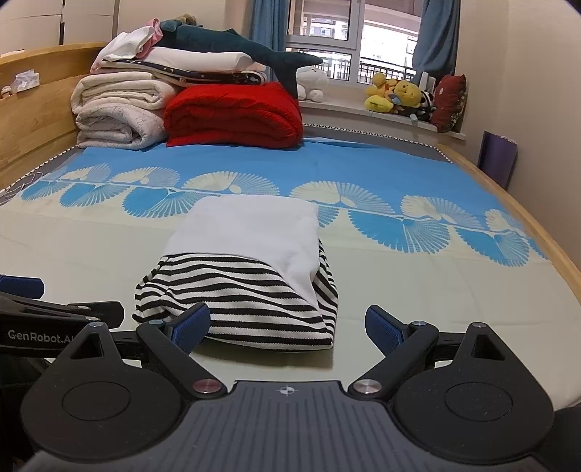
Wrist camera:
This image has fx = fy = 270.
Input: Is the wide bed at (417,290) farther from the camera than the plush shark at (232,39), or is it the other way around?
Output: The plush shark
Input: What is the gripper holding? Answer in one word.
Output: Nothing
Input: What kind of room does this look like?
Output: It looks like a bedroom with a window at the back.
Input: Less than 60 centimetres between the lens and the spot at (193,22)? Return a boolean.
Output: False
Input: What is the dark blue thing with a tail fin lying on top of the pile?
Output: It is a plush shark.
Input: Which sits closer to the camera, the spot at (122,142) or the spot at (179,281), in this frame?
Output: The spot at (179,281)
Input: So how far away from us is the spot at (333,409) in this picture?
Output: 4.9 centimetres
